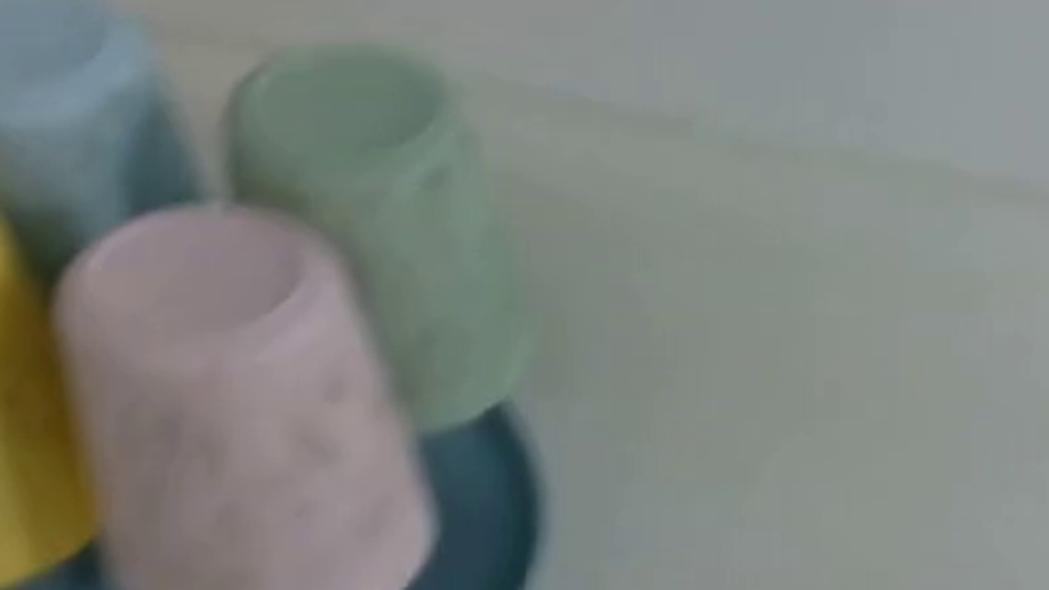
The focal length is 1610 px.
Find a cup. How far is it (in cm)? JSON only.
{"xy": [264, 492], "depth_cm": 34.7}
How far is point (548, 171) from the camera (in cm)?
59.6
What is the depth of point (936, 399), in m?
0.54
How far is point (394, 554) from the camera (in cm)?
38.1
